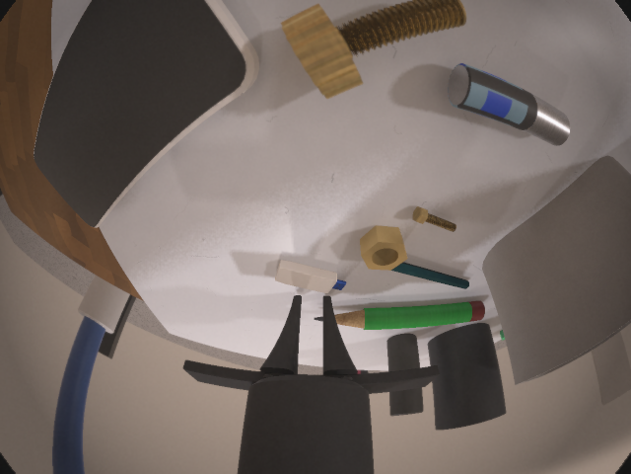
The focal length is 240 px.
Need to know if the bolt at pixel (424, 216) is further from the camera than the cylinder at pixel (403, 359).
no
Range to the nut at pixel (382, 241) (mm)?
approx. 96 mm
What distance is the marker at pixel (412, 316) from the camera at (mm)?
approx. 146 mm
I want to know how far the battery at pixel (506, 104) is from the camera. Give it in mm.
approx. 45 mm
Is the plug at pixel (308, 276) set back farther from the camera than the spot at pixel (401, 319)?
no
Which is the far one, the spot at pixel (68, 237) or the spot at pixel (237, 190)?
the spot at pixel (68, 237)
